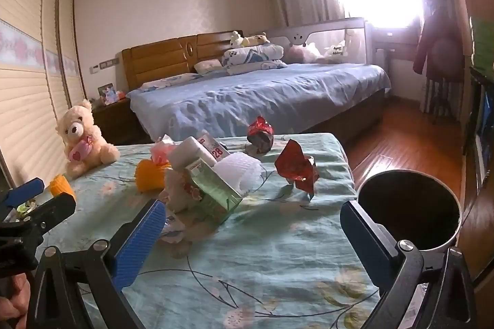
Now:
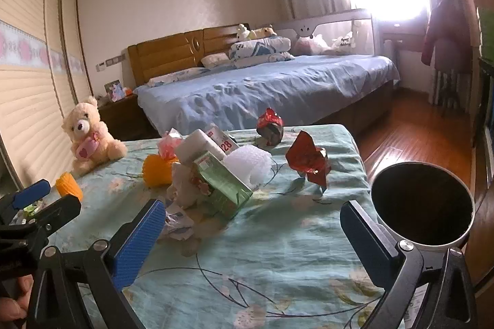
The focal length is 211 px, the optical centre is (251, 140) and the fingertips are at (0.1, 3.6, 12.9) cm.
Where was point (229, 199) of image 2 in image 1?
[219, 204]
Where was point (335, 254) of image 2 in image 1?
[321, 258]
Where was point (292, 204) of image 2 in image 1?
[280, 210]
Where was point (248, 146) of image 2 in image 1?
[238, 154]
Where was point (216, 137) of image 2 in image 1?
[208, 144]
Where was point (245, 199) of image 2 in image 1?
[235, 204]
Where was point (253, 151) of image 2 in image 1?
[243, 158]
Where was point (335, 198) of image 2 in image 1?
[322, 204]
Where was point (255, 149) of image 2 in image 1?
[245, 156]
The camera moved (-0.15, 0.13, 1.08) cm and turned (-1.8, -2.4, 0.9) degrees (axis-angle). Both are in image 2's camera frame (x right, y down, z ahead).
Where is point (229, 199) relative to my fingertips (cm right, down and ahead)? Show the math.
Match in image 1: (219, 204)
Lens distortion: small
Corrected for the turn = (219, 204) rotated by (1.8, 2.4, -0.9) degrees = (229, 197)
Disparity in y = 197 − 199 = -2 px, too small to triangulate
Depth ≈ 26.0 cm
Right of the camera ≈ -2.8 cm
Down from the camera ≈ 7.4 cm
From the fingertips = (right, down, depth) − fingertips = (-2.8, 7.4, 26.0) − (0.1, 3.6, 12.9) = (-2.9, 3.8, 13.1) cm
Between the fingers? no
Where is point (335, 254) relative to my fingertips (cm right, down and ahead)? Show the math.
Match in image 1: (321, 258)
Lens distortion: too large to triangulate
Depth ≈ 19.4 cm
Right of the camera ≈ 9.3 cm
Down from the camera ≈ 12.6 cm
From the fingertips = (right, down, depth) − fingertips = (9.3, 12.6, 19.4) − (0.1, 3.6, 12.9) = (9.2, 9.0, 6.5) cm
Between the fingers? no
